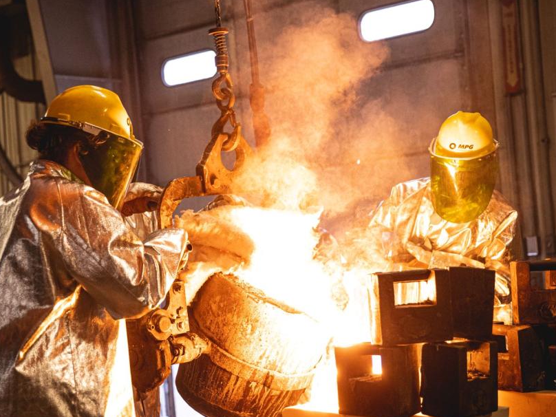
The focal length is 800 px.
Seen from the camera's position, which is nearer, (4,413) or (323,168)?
(4,413)

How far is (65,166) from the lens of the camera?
2381 mm

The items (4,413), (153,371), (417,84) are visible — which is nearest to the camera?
(4,413)

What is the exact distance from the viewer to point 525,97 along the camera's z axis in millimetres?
5462

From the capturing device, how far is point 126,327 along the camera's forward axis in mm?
2547

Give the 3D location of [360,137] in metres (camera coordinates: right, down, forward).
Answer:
(0.61, -0.52, 5.94)

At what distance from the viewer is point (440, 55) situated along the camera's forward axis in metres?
5.68

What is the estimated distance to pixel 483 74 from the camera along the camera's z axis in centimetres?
555

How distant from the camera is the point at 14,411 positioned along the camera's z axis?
2129 mm

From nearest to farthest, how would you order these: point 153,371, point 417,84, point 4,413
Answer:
1. point 4,413
2. point 153,371
3. point 417,84

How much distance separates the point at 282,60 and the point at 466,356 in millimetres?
4195

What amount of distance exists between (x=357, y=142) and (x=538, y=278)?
159 cm

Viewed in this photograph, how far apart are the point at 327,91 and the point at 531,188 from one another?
64.5 inches

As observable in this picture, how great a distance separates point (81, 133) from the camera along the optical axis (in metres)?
2.37

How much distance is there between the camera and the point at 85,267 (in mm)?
2169

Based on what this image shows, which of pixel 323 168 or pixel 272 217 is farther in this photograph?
pixel 323 168

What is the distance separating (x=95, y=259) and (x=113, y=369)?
351mm

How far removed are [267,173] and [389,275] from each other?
948 mm

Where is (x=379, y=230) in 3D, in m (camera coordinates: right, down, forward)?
(0.55, 0.12, 4.34)

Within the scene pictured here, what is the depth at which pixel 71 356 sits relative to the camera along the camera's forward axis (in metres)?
2.20

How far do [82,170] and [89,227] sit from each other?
28 cm

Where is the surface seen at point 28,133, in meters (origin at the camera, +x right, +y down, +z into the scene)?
(-0.77, -0.23, 2.43)

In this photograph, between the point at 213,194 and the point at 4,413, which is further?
the point at 213,194
